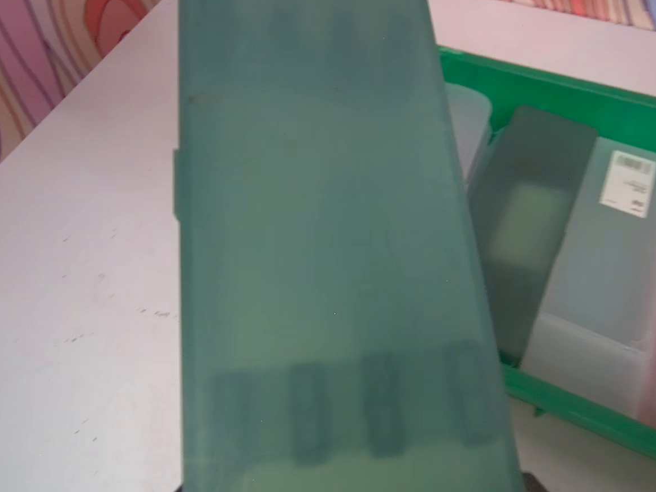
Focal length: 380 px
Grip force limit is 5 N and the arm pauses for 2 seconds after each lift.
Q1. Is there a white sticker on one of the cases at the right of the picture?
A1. Yes, one of the cases on the right has a white sticker with printing on it.

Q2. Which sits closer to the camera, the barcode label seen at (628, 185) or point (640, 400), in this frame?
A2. point (640, 400)

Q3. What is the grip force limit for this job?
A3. 5 N

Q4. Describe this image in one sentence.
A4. A translucent green case is close to the camera above a pale, marked surface, with a bright green bin holding more plastic cases to its right.

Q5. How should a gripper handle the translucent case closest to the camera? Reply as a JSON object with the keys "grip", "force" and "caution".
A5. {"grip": "hold it by its two long sides", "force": "light to moderate", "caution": "avoid squeezing hard enough to bend the plastic or pop it open"}

